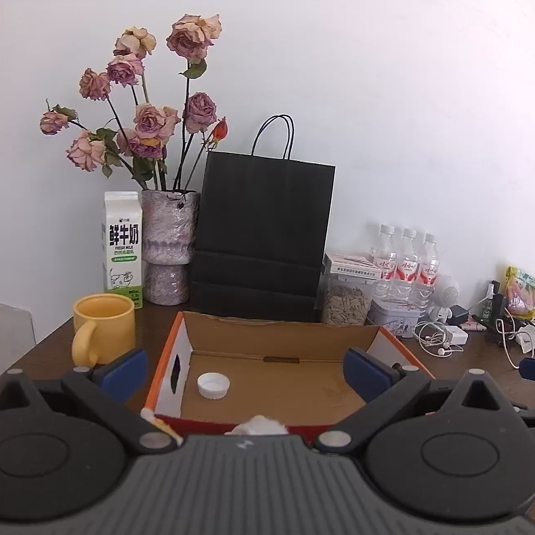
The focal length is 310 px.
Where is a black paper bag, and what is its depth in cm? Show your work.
Pixel: (260, 234)
Endpoints: (199, 207), (326, 225)
Size in the image = sqrt((326 - 199)^2 + (225 - 207)^2) = 128 px
True size ≈ 25.0 cm
Distance = focal length * true size / size in the image = 310 * 25.0 / 128 = 60.5 cm
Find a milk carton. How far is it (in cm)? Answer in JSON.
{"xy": [122, 251], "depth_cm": 55.7}
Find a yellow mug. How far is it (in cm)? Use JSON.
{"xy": [103, 333], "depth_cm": 38.5}
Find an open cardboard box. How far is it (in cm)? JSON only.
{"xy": [272, 370], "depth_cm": 45.0}
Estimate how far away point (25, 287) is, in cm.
77.9
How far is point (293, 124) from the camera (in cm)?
62.5
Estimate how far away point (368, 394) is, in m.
0.11
